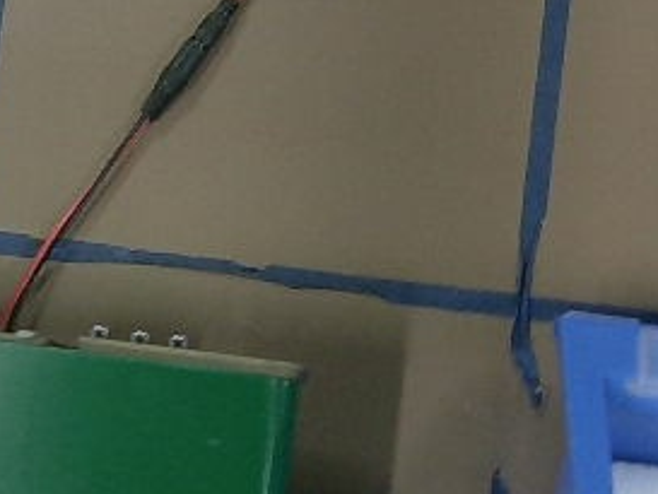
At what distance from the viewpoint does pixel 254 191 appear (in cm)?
47.2

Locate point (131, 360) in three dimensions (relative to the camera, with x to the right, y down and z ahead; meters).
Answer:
(-0.070, 0.040, 0.390)

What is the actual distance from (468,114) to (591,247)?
0.07 m

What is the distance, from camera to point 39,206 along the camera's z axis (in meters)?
0.47

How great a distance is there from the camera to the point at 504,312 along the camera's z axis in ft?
1.51

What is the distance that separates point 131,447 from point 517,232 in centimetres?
18.2

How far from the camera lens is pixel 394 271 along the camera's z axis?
18.30 inches

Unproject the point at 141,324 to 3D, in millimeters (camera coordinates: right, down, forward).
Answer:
(-79, 32, 465)

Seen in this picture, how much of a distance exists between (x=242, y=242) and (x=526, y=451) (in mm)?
144

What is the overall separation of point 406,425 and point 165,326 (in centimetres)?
10.8

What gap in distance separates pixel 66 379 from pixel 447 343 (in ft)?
0.52

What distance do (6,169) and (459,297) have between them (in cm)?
19.8

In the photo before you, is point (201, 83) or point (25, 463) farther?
point (201, 83)

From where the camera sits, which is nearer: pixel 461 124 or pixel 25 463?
pixel 25 463

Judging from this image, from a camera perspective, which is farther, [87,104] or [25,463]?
[87,104]

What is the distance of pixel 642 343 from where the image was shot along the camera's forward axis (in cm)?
40.3

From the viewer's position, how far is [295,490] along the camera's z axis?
1.474 ft

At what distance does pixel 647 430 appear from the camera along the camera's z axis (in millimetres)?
399

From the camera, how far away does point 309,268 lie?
0.47 meters

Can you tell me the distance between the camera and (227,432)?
1.263 feet

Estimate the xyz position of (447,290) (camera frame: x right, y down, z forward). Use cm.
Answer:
(4.8, 1.8, 46.3)
